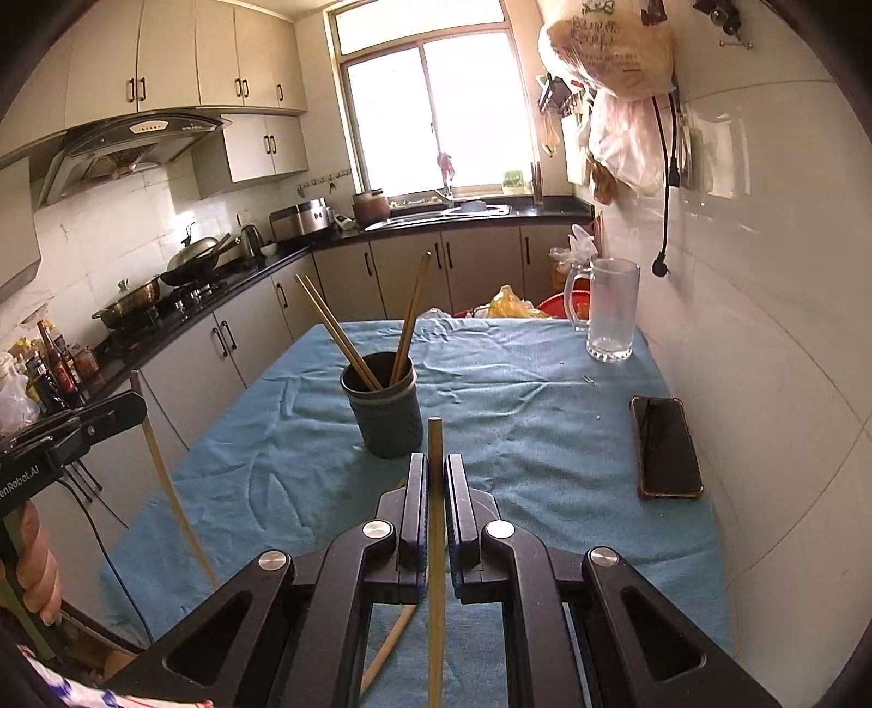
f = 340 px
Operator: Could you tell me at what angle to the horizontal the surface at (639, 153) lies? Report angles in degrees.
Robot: 77 deg
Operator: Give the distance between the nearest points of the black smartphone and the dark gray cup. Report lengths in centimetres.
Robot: 24.8 cm
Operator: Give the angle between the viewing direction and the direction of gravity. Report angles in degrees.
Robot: 60 deg
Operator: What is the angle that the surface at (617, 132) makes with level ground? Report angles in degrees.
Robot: 85 deg
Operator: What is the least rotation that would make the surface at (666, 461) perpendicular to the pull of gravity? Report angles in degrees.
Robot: 4 deg
